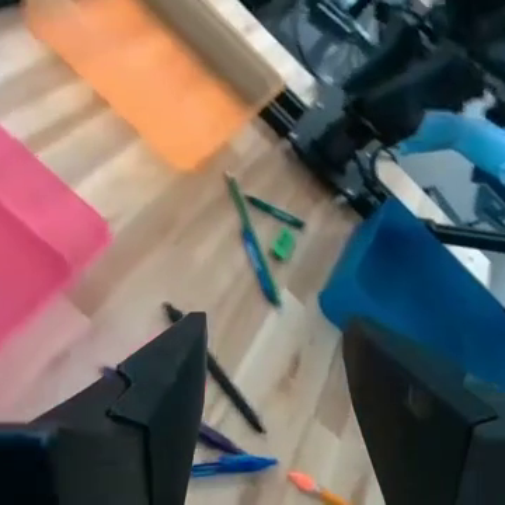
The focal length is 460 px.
Before grasping the orange pencil, what lateral and vertical alignment move is needed (cm)?
Answer:
right by 4.4, then down by 27.3
Moving forward 9 centimeters along where it's aimed, does the hand stay short of the orange pencil? (Y/N)
Answer:
Y.
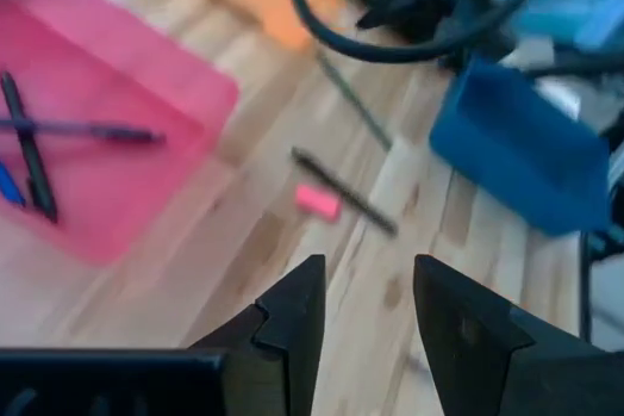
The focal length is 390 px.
Moving forward 49 centimeters along where it's aimed, does the hand stay short of the red eraser? (Y/N)
Answer:
N.
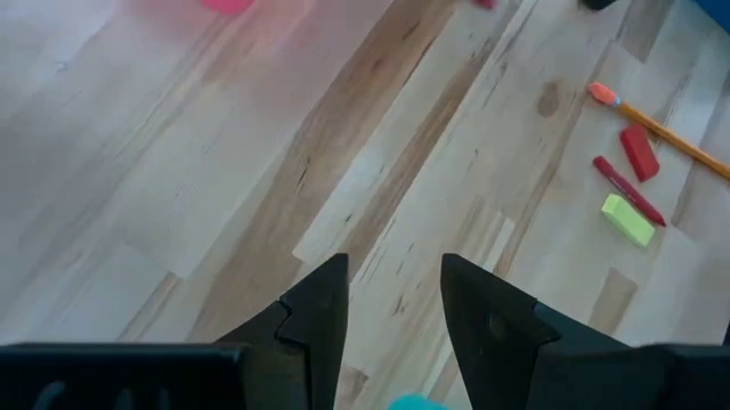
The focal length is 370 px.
Moving forward 14 centimeters along where it's aimed, does the hand stay short of the orange pencil? (Y/N)
Answer:
Y.
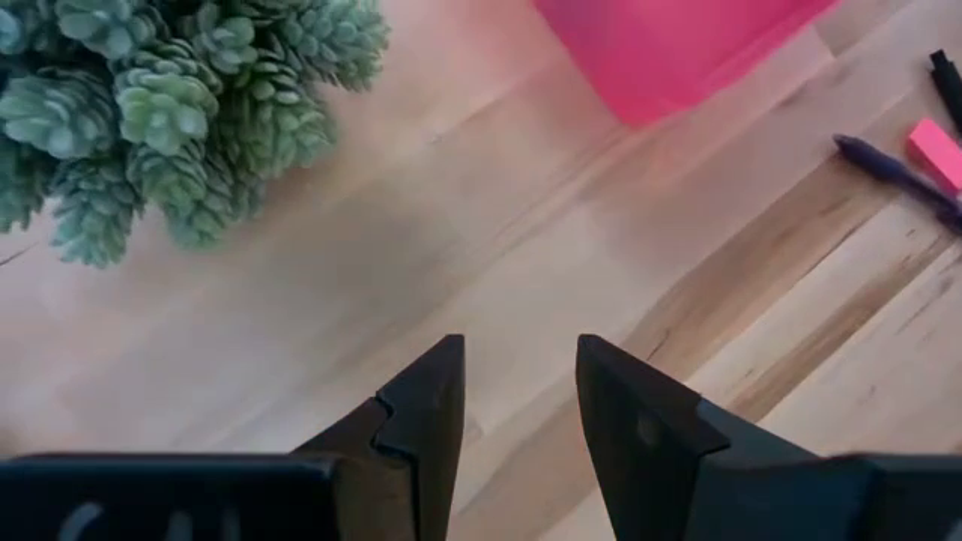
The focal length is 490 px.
Moving forward 9.9 centimeters along where it's aimed, does the hand stay short of the red eraser? (Y/N)
Answer:
Y.
